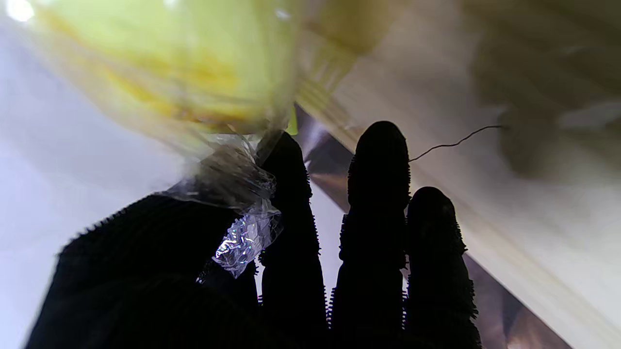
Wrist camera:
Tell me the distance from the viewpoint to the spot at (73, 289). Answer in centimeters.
4.7
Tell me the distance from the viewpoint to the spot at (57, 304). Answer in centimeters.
4.5
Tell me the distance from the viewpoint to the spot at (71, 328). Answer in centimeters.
4.2
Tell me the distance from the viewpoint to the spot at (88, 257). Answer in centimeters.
4.9
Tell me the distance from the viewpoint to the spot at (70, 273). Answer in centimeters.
4.8
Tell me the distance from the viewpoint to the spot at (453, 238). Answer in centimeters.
10.9
